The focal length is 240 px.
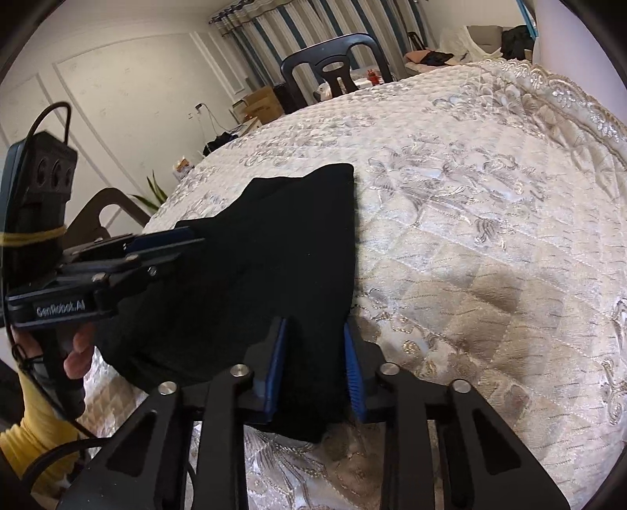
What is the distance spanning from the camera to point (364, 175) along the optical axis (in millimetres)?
204

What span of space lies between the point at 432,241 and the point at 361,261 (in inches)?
1.85

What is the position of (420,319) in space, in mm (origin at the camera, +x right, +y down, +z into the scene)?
(55, 28, 111)

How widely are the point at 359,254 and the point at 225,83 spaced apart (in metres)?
3.84

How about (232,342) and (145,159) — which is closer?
(232,342)

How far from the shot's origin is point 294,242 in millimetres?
164

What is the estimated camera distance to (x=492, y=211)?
126 mm

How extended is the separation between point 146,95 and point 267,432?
102.18 inches

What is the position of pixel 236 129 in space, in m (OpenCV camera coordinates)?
(-0.883, -1.567, 2.406)

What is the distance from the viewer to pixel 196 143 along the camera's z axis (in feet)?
6.72

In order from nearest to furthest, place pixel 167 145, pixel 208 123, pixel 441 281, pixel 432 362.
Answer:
pixel 432 362, pixel 441 281, pixel 167 145, pixel 208 123

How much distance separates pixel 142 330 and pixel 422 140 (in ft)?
1.08

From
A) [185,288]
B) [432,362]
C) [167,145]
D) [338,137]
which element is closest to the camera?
[432,362]

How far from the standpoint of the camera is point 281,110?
10.138 ft

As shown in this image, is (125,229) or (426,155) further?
(125,229)

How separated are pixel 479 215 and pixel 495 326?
0.253 feet

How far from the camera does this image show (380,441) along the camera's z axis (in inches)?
3.25

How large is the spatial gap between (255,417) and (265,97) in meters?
3.67

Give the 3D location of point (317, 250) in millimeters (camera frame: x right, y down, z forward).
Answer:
(3, -9, 152)

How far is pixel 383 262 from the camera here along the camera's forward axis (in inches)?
5.60

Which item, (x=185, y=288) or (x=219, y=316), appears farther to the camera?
(x=185, y=288)

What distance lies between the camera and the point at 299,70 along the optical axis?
2963mm

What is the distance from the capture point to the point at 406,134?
0.733 ft
